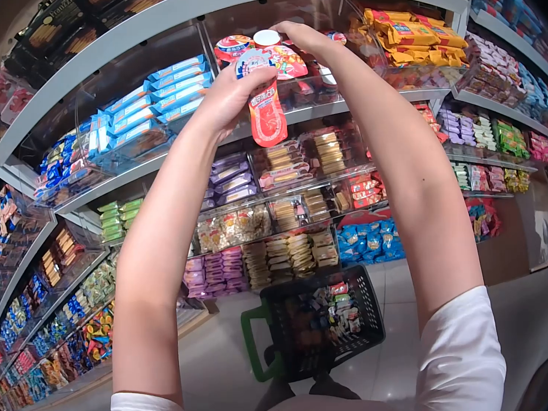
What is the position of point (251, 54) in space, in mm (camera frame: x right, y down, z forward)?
(-23, -182, 228)

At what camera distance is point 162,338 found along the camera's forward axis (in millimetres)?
184

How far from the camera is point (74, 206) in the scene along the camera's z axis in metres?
0.516

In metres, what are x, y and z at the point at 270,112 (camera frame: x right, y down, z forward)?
(-0.003, -0.126, 0.292)

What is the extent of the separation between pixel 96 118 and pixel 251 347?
0.697 m

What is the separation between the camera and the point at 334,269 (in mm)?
1077

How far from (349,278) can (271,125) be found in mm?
1079

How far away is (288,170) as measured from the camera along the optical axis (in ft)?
2.045

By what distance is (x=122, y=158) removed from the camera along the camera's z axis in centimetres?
38.9

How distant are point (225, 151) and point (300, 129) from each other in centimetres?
25.6

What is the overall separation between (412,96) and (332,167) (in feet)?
1.119

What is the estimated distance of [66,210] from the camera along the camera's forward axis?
50.5cm

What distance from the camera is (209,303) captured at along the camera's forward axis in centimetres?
132.6

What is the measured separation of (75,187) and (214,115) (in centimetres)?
44.2

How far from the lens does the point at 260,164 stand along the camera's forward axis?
0.674 m

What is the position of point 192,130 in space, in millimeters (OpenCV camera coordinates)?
(-89, -85, 232)

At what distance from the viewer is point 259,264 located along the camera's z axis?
1154 mm
